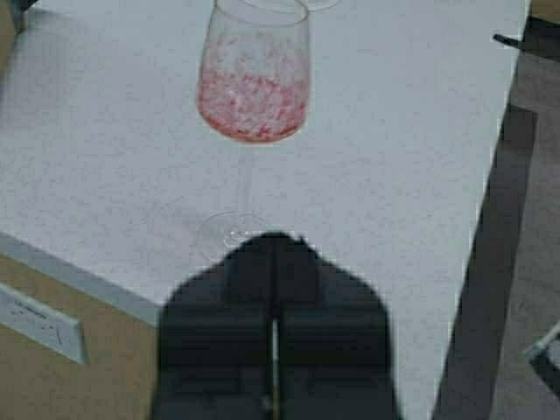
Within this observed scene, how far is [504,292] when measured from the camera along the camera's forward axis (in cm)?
163.7

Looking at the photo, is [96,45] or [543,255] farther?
[543,255]

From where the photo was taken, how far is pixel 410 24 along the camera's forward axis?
0.90 metres

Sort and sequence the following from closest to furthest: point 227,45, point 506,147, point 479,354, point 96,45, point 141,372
1. point 227,45
2. point 141,372
3. point 96,45
4. point 479,354
5. point 506,147

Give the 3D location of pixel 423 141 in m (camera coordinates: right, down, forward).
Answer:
(0.158, -0.096, 0.656)

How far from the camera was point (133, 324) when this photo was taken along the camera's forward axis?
0.52m

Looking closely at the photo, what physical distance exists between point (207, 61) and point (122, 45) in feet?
1.37

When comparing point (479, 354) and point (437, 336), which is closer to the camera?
point (437, 336)

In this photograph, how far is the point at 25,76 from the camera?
0.66 m

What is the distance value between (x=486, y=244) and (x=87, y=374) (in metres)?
1.43

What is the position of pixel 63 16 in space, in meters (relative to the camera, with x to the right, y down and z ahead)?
(-0.297, -0.285, 0.782)

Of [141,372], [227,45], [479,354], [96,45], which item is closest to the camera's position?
[227,45]

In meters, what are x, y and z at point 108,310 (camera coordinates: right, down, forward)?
(-0.157, 0.076, 0.523)

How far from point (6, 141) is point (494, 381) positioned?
4.080ft

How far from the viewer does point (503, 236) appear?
1.82 metres

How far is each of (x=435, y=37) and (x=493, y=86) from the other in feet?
0.49

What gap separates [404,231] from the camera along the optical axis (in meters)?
0.53

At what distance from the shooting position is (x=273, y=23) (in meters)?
0.37

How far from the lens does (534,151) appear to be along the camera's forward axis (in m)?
2.21

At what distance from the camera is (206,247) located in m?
0.49

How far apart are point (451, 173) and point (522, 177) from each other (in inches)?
63.66

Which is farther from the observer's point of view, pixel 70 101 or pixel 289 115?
pixel 70 101

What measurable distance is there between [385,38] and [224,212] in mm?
468
